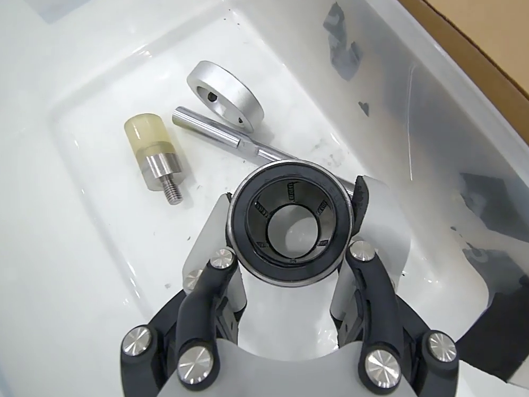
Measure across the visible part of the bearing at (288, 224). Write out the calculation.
Physical span ≈ 5.2 cm
Edge pixels: (267, 282), (312, 163)
Apparent span = √((312 - 267)² + (282 - 163)²) = 127 px
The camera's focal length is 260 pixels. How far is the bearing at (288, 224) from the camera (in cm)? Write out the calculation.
Depth = focal length · physical span / apparent span = 260 · 5.2 / 127 = 10.6 cm
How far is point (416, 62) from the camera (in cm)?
9.1
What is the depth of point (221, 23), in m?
0.193
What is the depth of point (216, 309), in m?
0.075
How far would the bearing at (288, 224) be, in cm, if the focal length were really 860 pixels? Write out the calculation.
Depth = focal length · physical span / apparent span = 860 · 5.2 / 127 = 35.2 cm
